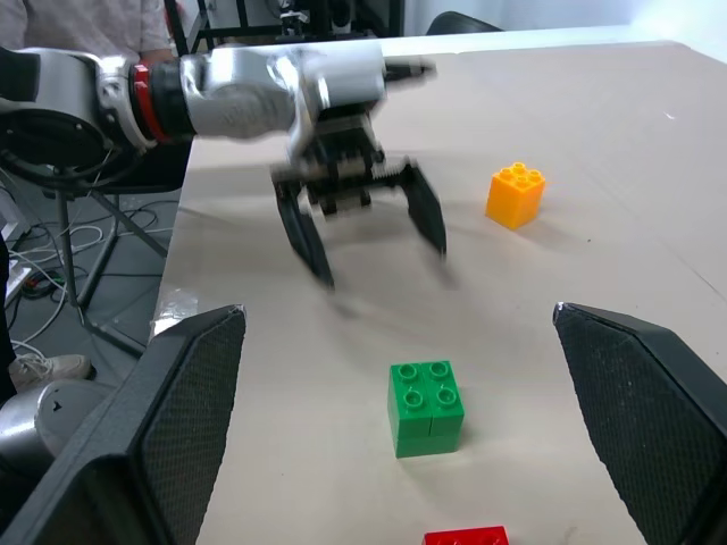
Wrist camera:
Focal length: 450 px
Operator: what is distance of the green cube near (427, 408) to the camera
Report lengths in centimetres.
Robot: 21.2
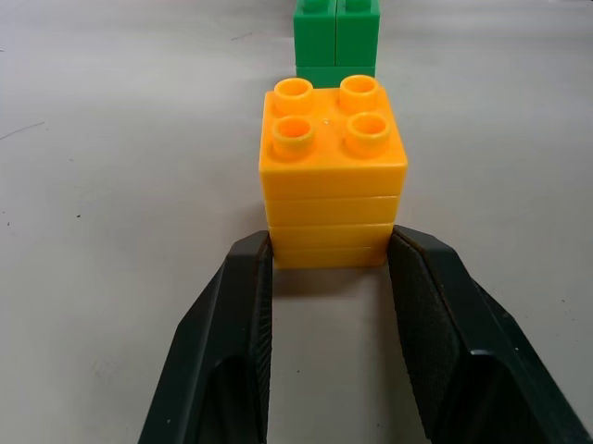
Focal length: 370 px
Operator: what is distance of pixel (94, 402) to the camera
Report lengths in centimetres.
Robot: 8.2
